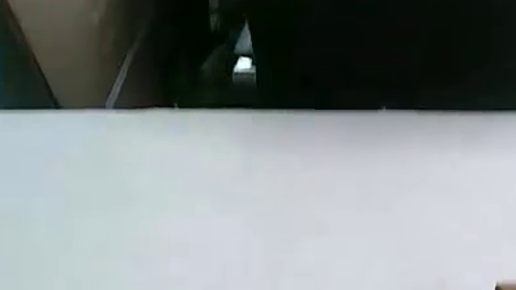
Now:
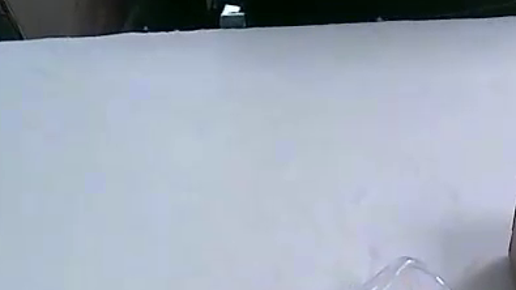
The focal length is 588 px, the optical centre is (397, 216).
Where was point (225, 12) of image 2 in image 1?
[237, 67]
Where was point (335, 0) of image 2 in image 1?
[341, 72]
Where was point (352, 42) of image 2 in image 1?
[357, 131]
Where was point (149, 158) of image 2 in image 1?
[182, 239]
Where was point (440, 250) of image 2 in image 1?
out of view
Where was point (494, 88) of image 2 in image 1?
[478, 182]
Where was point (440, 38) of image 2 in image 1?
[434, 131]
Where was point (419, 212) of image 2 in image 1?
out of view
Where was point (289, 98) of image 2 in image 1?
[302, 185]
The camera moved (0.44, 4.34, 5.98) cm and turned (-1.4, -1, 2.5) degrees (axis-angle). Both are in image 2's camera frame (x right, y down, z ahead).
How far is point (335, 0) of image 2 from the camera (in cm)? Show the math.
Match in image 1: (341, 72)
Lens distortion: small
With the camera's turn undone = (341, 72) rotated by (1.4, 1, -2.5) degrees = (344, 59)
Parallax in y = 59 - 0 = 59 px
Pixels from centre = 59 - 216 = -157 px
Depth = (focal length * move down - pixels from centre * move ahead) / parallax = (588 * 4.34 - (-157) * 5.98) / 59 = (2551.92 - (-938.86)) / 59 = 3490.78 / 59 = 59.2 cm
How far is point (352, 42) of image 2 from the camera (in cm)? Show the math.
Match in image 1: (357, 131)
Lens distortion: small
With the camera's turn undone = (357, 131) rotated by (1.4, 1, -2.5) degrees = (363, 118)
Parallax in y = 118 - 42 = 76 px
Pixels from centre = 118 - 216 = -98 px
Depth = (focal length * move down - pixels from centre * move ahead) / parallax = (588 * 4.34 - (-98) * 5.98) / 76 = (2551.92 - (-586.04)) / 76 = 3137.96 / 76 = 41.3 cm
